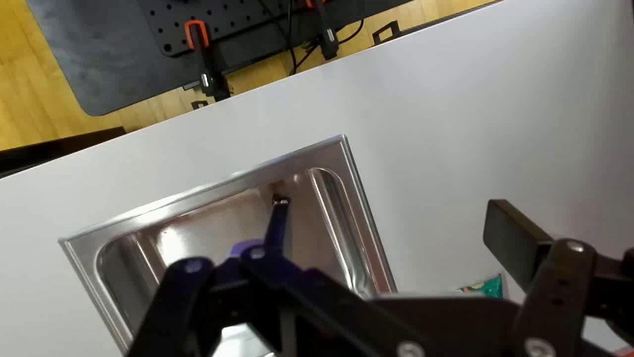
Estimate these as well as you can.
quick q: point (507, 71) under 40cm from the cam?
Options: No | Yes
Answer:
No
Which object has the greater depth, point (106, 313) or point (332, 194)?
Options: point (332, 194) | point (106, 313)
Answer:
point (332, 194)
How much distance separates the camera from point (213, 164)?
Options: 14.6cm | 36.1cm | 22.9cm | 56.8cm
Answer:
56.8cm
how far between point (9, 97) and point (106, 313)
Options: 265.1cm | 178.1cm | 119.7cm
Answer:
119.7cm
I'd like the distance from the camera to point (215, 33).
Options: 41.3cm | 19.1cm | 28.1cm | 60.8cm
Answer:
60.8cm
